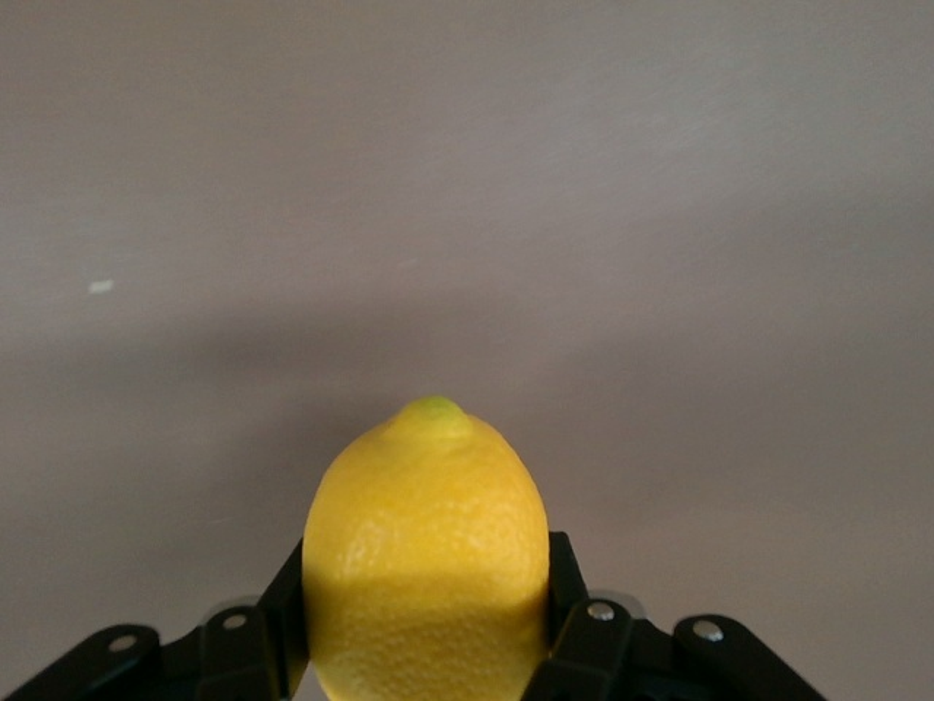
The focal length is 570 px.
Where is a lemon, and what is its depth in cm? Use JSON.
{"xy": [426, 546], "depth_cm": 11.1}
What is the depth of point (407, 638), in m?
0.110
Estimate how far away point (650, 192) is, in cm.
24.0
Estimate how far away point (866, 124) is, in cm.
23.9
